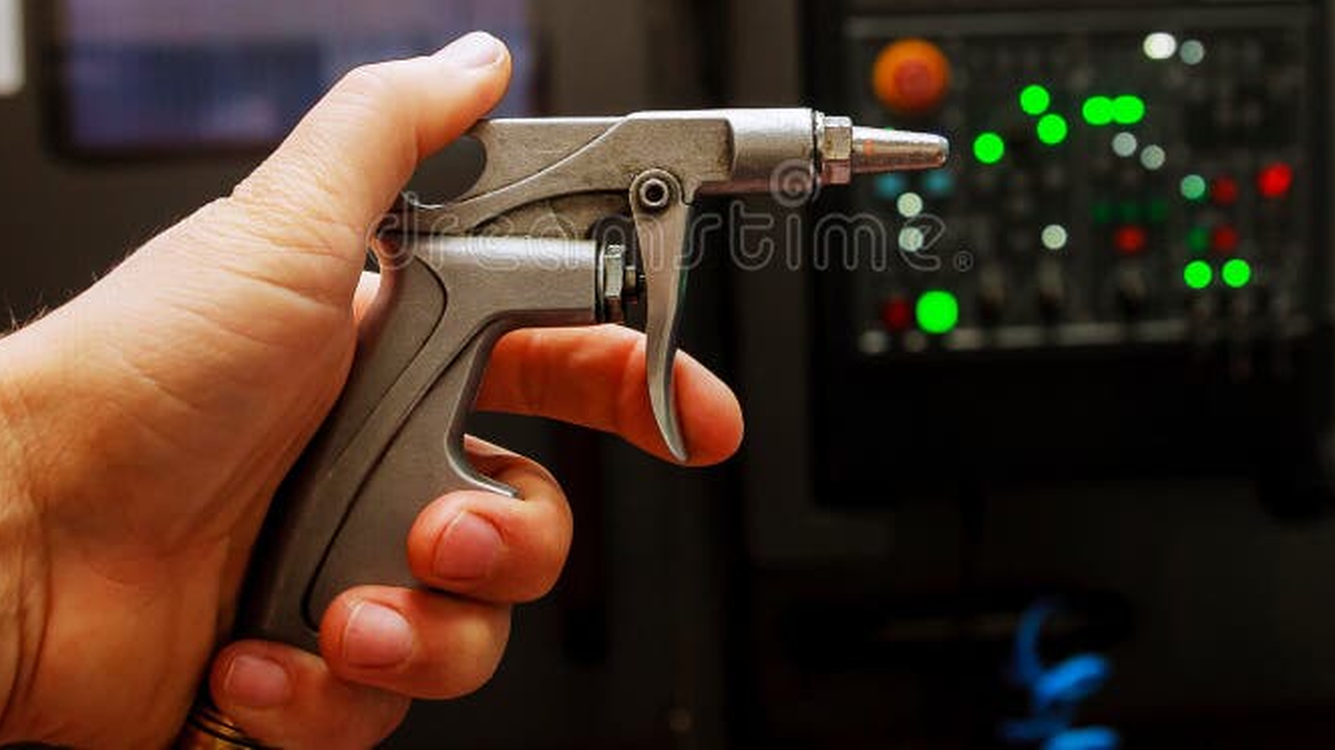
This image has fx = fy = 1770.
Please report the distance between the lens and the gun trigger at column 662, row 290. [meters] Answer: Roughly 0.326 meters from the viewpoint.
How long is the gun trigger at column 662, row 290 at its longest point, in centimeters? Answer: I'd guess 5.2 centimeters.
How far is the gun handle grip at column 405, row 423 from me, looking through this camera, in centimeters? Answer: Close to 32.9 centimeters.
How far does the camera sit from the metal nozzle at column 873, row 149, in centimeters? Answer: Close to 32.0 centimeters.
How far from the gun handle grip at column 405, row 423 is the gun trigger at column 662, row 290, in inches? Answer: Roughly 2.1 inches in a straight line.
